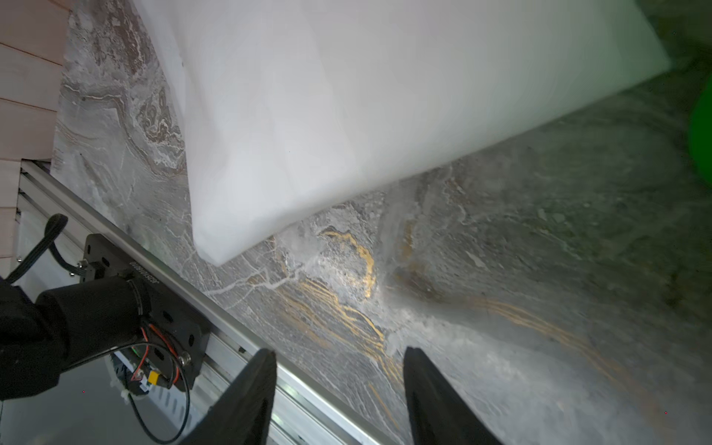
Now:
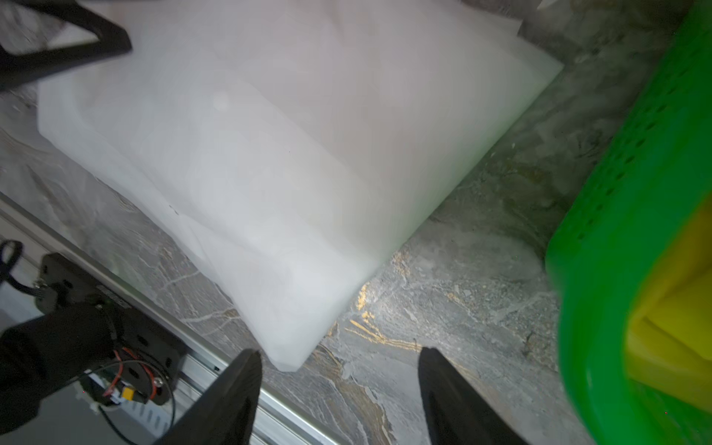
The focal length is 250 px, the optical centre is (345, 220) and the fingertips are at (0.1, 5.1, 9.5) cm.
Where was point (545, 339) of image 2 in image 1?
[706, 276]
